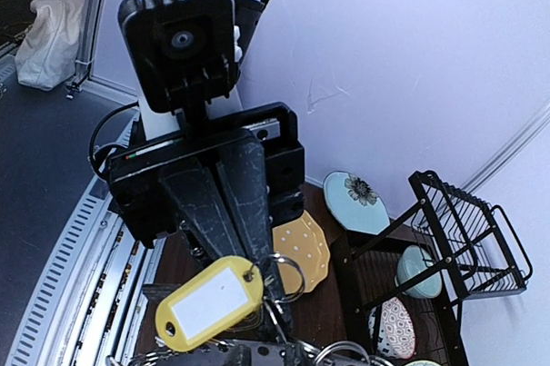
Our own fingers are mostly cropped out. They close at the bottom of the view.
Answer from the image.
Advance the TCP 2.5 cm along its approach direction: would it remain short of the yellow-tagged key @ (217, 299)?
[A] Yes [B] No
[B] No
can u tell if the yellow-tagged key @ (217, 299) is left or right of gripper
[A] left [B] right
[A] left
